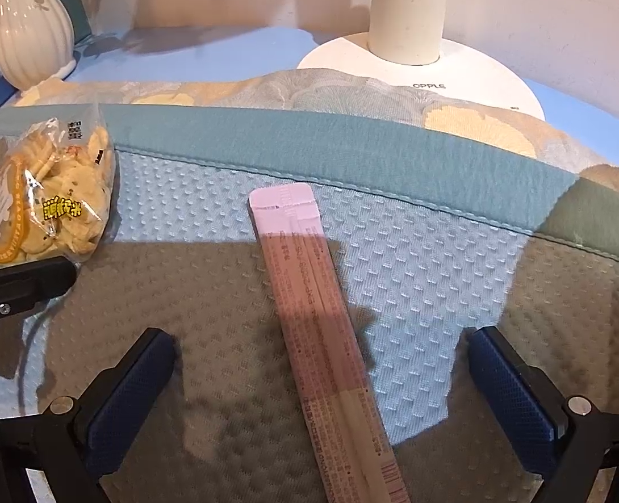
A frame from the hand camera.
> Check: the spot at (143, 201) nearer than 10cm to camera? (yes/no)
No.
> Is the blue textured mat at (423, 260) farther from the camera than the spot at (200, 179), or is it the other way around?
spot at (200, 179)
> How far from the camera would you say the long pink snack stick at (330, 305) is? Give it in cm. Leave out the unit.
14.3
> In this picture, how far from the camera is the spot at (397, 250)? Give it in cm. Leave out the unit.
15.7
